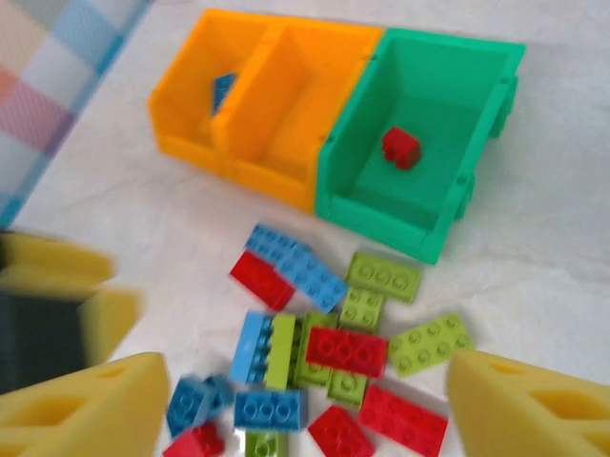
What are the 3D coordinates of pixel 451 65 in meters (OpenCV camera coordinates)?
(0.134, -0.147, 0.331)

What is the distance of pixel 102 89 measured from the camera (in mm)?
620

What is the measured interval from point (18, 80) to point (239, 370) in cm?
59.0

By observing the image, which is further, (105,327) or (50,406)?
(105,327)

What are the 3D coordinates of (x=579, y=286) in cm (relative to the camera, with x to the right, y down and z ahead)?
(21.8, 4.4, 29.0)

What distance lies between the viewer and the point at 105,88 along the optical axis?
2.031 feet

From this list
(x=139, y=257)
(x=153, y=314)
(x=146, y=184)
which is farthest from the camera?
(x=146, y=184)

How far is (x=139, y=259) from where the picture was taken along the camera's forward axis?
1.528ft

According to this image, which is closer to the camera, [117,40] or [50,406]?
[50,406]

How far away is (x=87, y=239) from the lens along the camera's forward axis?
1.684ft

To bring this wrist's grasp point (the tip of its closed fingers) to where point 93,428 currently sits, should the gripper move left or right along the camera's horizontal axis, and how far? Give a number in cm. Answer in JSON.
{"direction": "left", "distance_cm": 3.6}

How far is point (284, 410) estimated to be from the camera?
0.322 metres

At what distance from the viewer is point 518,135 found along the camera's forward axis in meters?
0.346

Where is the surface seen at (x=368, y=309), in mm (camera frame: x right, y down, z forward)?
(59, 70, 325)

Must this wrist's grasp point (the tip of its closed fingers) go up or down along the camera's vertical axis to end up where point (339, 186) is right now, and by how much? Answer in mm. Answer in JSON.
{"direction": "up", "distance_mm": 77}

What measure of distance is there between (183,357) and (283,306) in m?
0.128

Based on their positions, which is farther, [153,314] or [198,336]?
[153,314]

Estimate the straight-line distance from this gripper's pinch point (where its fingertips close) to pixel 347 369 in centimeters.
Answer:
22.4

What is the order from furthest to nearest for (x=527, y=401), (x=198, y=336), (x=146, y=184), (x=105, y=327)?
(x=146, y=184)
(x=198, y=336)
(x=105, y=327)
(x=527, y=401)

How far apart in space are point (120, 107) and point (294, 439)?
0.536 m

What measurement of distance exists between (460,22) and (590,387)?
17.51 inches

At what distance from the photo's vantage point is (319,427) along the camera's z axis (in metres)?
0.305

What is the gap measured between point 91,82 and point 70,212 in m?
0.282

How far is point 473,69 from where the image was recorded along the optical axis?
0.322 meters

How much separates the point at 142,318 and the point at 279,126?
0.278 m

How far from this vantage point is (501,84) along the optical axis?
285mm

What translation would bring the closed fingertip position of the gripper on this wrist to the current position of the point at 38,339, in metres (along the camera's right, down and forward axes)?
(-0.108, 0.010, 0.058)
